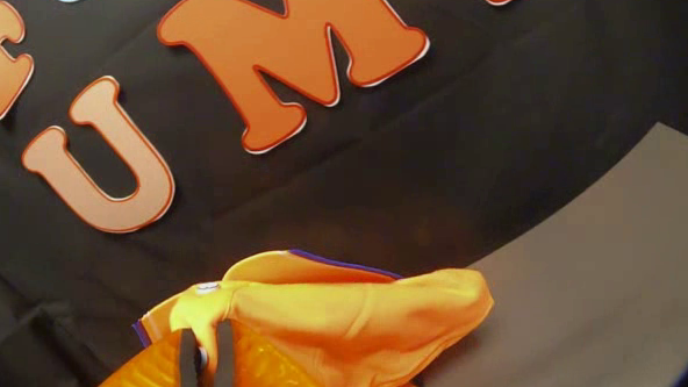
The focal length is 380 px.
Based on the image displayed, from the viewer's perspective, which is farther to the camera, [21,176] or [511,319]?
[21,176]

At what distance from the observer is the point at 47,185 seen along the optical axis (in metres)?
0.668

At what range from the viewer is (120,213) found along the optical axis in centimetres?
71.3

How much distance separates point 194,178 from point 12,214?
20.74 inches

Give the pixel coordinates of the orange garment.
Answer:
[370,322]

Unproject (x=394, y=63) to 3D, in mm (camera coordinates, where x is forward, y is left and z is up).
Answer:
(633, -102, 252)

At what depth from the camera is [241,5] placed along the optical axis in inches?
22.06

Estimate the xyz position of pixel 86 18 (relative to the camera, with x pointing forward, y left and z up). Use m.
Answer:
(0.533, 0.464, 0.398)

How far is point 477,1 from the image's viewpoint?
1.967 feet

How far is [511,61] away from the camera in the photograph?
2.133ft

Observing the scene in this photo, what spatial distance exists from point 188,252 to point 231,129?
33.4 centimetres

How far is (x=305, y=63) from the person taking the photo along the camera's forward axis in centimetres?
61.5

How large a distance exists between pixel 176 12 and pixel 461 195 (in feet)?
2.197

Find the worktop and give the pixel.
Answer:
(614, 299)

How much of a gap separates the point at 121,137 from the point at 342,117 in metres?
0.426

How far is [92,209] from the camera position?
70.3cm

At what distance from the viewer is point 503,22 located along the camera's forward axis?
618 mm

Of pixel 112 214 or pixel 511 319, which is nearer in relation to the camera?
pixel 511 319

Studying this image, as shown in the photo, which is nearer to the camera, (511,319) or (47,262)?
(511,319)
